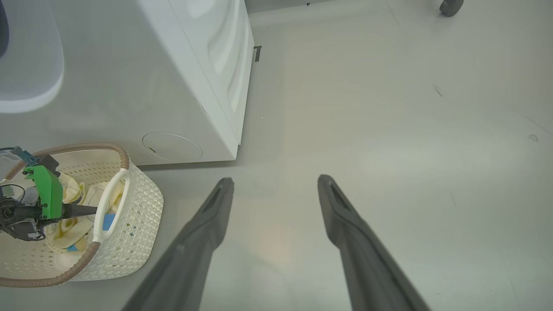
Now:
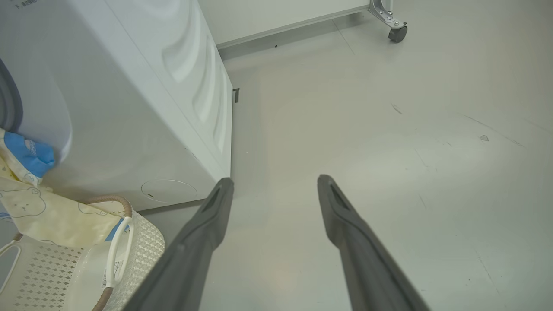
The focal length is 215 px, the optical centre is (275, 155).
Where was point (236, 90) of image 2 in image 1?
[257, 47]
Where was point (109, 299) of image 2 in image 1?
[95, 254]
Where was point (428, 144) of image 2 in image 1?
[469, 136]
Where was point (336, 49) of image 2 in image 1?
[377, 15]
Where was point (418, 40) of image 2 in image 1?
[473, 17]
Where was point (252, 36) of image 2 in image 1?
out of view
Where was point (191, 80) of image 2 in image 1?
[209, 20]
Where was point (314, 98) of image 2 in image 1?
[344, 67]
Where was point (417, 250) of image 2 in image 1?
[440, 251]
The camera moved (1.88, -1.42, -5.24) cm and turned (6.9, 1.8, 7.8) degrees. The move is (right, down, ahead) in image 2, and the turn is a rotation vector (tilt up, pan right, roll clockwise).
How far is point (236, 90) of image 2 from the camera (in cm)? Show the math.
Match in image 1: (257, 47)
Lens distortion: small
Without the rotation = (257, 47) rotated by (-6.9, -1.8, -7.8) degrees = (239, 81)
Disparity in y = 81 − 90 = -9 px, too small to triangulate
Depth ≈ 76.8 cm
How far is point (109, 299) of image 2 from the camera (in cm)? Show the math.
Match in image 1: (95, 254)
Lens distortion: too large to triangulate
Depth ≈ 30.3 cm
